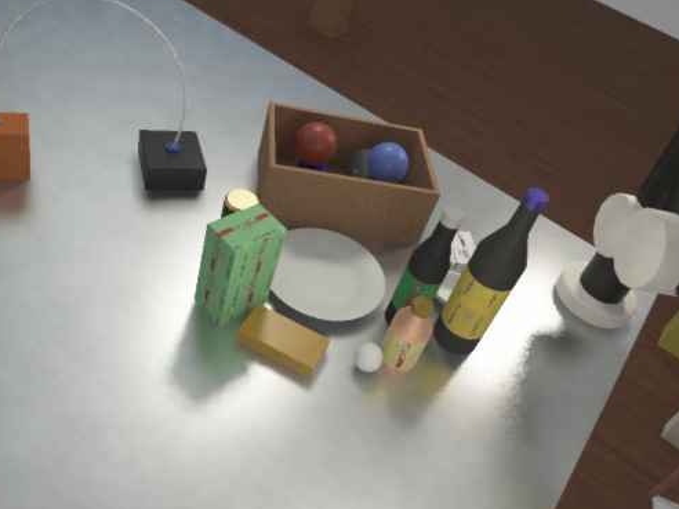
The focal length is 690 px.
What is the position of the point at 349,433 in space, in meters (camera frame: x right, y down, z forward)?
(0.014, 0.243, 0.937)

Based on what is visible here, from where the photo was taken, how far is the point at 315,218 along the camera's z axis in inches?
47.40

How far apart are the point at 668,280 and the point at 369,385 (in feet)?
1.39

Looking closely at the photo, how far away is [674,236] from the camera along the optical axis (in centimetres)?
87.4

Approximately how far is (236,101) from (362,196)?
442 mm

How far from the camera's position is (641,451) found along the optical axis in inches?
79.89

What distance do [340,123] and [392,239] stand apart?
0.24 m

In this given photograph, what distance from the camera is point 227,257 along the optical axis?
925 millimetres

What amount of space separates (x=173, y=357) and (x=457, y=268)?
53.1 centimetres

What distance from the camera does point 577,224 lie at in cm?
280.6

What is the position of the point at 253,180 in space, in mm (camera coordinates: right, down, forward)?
(-161, -139, 1276)

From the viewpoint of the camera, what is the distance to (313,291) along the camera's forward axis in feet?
3.62

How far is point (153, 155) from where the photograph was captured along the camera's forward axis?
1175 millimetres

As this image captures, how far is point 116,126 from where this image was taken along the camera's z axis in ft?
4.22

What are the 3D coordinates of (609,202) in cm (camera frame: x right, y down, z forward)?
(45.6, -8.9, 117.5)

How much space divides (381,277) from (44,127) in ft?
2.19

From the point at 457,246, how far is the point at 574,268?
0.23 m

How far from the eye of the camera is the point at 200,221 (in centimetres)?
115.9
